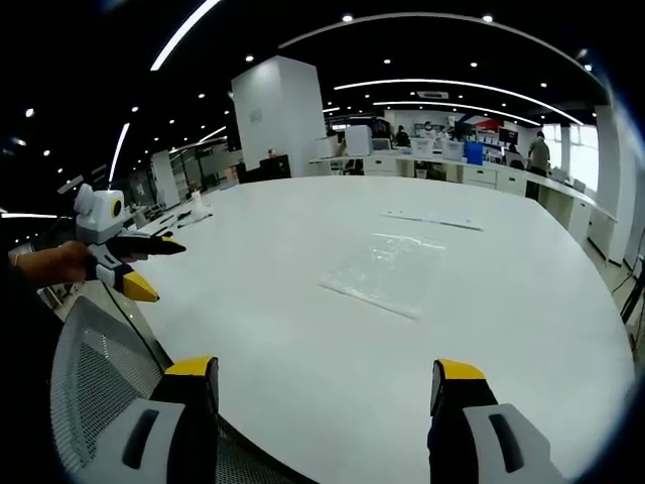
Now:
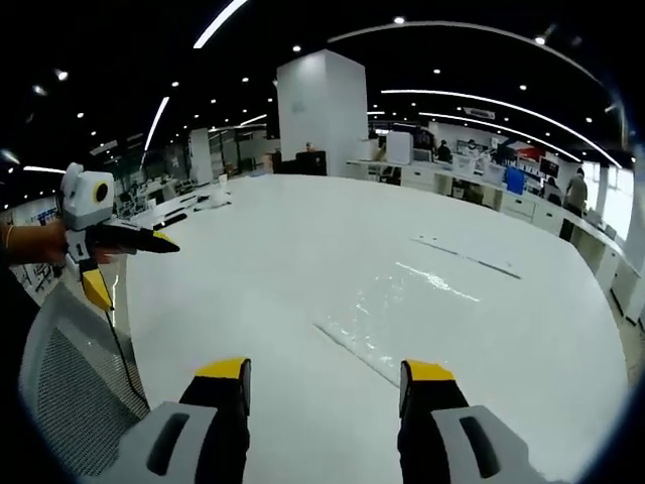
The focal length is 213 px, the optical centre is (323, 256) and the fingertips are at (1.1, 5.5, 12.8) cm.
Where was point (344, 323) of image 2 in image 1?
[341, 279]
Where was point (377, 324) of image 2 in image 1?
[367, 276]
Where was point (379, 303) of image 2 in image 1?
[364, 262]
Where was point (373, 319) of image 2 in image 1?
[363, 273]
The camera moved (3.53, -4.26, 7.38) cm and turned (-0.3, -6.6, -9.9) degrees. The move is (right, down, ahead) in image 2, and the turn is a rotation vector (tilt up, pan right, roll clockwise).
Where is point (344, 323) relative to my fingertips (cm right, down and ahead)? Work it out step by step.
Same point in image 1: (341, 279)
Lens distortion: small
With the camera's turn undone = (341, 279) rotated by (0.3, 6.6, 9.9) degrees = (362, 283)
Parallax in y = 283 - 323 = -40 px
Pixels from centre = 283 - 256 = 27 px
Depth = (focal length × move down - pixels from centre × move ahead) / parallax = (213 × (-4.26) - 27 × 7.38) / (-40) = (-907.38 - 199.26) / (-40) = -1106.64 / (-40) = 27.7 cm
Right of the camera ≈ 2.8 cm
Down from the camera ≈ 9.2 cm
Offset = (right, down, depth) - fingertips = (2.8, 9.2, 27.7) - (1.1, 5.5, 12.8) = (1.7, 3.7, 14.9) cm
Would closing now pinch that exact spot? no
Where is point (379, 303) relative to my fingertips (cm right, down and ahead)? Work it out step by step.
Same point in image 1: (364, 262)
Lens distortion: small
With the camera's turn undone = (364, 262) rotated by (0.3, 6.6, 9.9) degrees = (388, 270)
Parallax in y = 270 - 303 = -33 px
Pixels from centre = 270 - 256 = 14 px
Depth = (focal length × move down - pixels from centre × move ahead) / parallax = (213 × (-4.26) - 14 × 7.38) / (-33) = (-907.38 - 103.32) / (-33) = -1010.7 / (-33) = 30.6 cm
Right of the camera ≈ 8.3 cm
Down from the camera ≈ 7.0 cm
Offset = (right, down, depth) - fingertips = (8.3, 7.0, 30.6) - (1.1, 5.5, 12.8) = (7.2, 1.5, 17.8) cm
Would closing now pinch that exact spot? no
